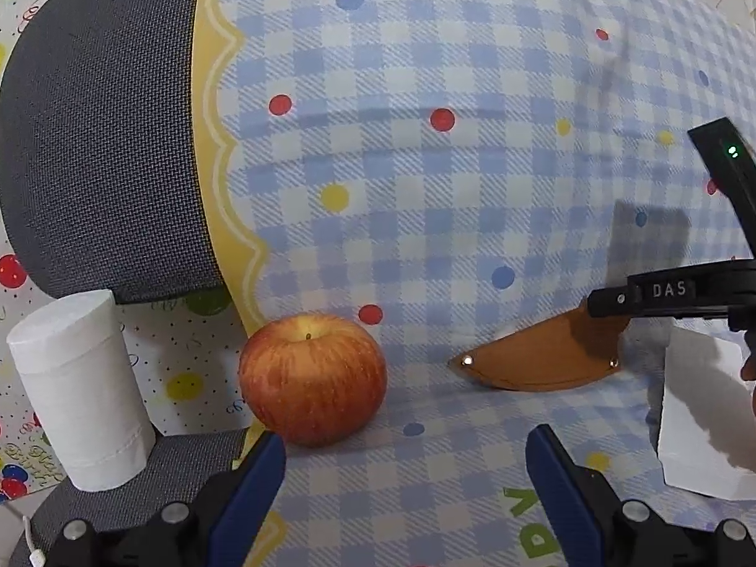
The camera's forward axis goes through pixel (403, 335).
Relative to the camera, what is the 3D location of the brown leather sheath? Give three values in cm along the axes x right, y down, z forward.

(8.6, 1.4, 23.8)

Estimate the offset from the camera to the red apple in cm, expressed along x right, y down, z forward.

(-4.4, 2.0, 18.1)

